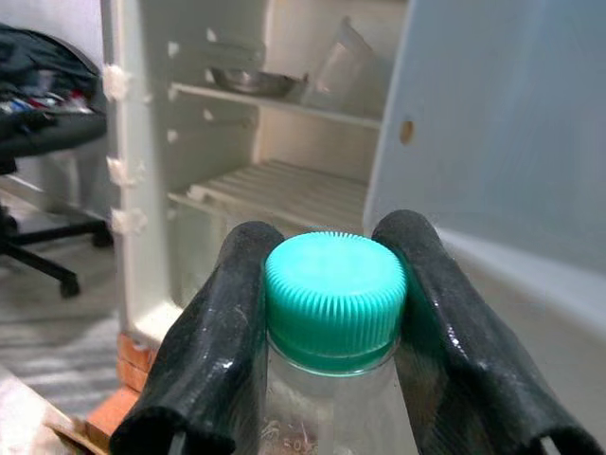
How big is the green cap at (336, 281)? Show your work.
Physical size: about 2.9 cm
Edges: (336, 232), (336, 372)
Apparent size = 372 - 232 = 140 px
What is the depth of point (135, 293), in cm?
65.5
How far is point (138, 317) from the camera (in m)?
0.68
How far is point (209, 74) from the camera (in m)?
0.65
